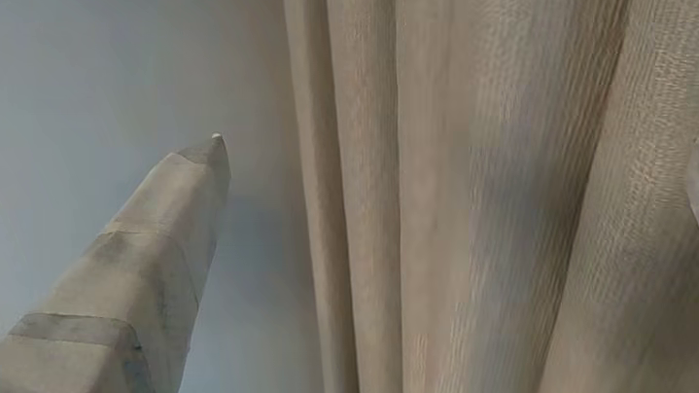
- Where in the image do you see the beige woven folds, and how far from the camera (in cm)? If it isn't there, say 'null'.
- x=523, y=177, 17 cm
